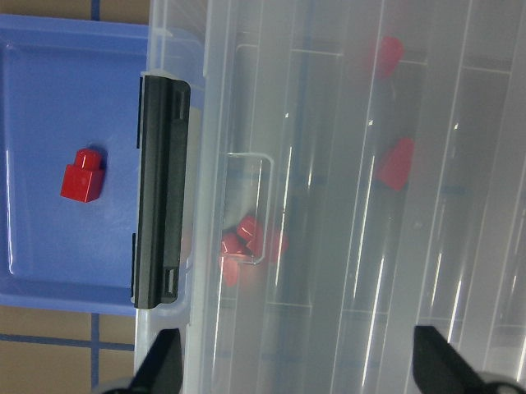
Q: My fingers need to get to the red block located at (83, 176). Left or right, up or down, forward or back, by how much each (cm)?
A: Left: 21.9 centimetres, up: 5.2 centimetres, forward: 27.5 centimetres
